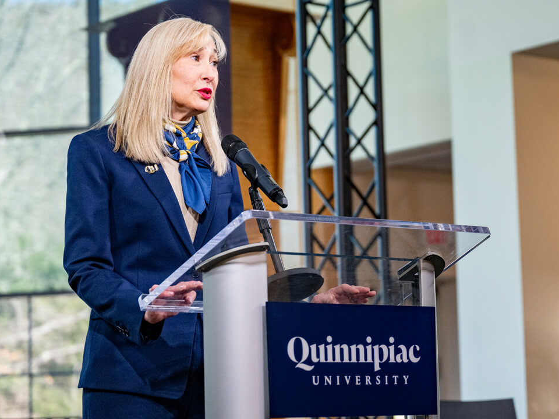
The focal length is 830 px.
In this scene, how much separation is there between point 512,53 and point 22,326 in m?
4.19

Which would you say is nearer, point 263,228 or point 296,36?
point 263,228

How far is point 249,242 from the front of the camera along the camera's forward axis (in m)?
1.26

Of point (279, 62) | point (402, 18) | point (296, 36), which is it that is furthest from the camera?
point (402, 18)

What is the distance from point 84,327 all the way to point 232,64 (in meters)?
3.38

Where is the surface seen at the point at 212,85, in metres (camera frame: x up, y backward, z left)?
(0.26, -1.77, 0.14)

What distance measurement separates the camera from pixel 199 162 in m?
1.77

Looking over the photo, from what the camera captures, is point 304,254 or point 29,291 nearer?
point 304,254

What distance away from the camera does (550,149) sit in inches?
247

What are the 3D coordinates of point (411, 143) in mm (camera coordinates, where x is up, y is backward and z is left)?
(676, -8541, -1352)

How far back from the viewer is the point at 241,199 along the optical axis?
185 centimetres

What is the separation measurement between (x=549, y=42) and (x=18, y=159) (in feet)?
12.8

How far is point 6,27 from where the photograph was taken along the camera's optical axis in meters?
3.36

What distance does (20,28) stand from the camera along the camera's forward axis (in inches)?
134

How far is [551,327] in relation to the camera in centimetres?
613

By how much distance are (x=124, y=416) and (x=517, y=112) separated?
512 cm

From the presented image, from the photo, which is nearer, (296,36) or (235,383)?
(235,383)

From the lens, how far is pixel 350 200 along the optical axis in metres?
5.23

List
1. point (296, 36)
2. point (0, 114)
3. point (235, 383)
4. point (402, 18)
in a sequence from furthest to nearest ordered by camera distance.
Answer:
point (402, 18) > point (296, 36) > point (0, 114) > point (235, 383)

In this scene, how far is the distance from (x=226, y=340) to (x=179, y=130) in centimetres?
65

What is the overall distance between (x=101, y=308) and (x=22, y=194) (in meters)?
2.08

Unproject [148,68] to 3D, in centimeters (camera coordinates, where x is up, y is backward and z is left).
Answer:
(30, -174, 28)

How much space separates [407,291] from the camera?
1.45 meters
